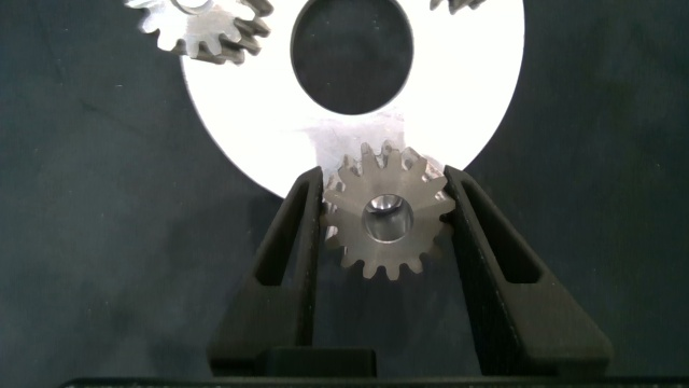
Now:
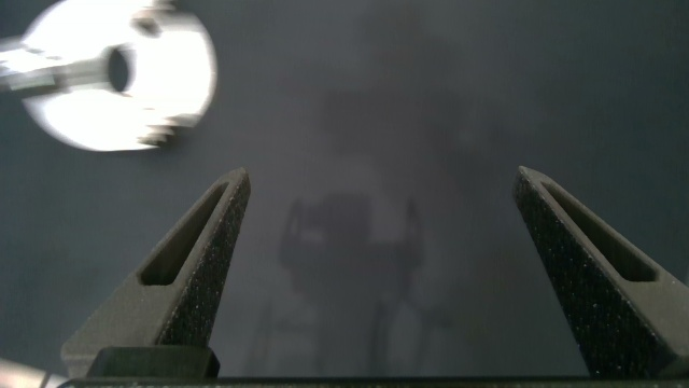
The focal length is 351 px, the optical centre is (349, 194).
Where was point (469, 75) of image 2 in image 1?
out of view
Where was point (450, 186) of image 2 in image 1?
out of view
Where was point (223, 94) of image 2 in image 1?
[492, 165]
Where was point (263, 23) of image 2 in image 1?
[636, 56]
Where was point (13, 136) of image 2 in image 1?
[76, 99]
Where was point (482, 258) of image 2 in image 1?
out of view
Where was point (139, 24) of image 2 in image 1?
out of view
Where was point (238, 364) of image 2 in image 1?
out of view
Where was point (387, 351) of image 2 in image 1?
out of view
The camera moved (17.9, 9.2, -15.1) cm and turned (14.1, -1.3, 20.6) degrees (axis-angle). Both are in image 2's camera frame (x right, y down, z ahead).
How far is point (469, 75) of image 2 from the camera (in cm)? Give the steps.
Same point in image 1: out of view, so can't triangulate
Estimated depth ~ 31.7 cm
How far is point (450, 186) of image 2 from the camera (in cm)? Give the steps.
Same point in image 1: out of view, so can't triangulate
Estimated depth ~ 32.0 cm
